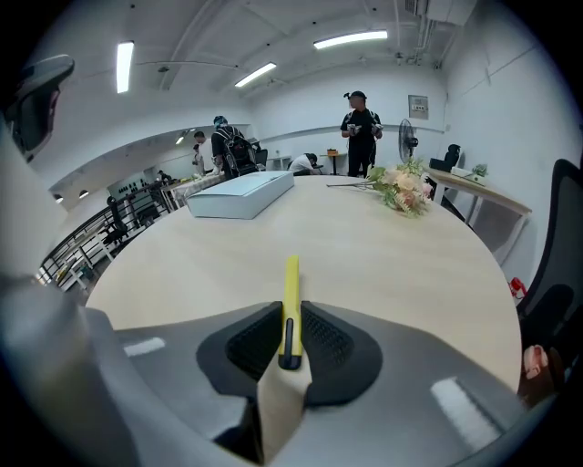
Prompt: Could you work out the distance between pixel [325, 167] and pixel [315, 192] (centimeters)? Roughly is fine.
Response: 417 centimeters

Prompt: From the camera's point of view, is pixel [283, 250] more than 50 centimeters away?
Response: nope

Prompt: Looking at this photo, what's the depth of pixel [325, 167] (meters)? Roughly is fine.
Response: 4.00 meters

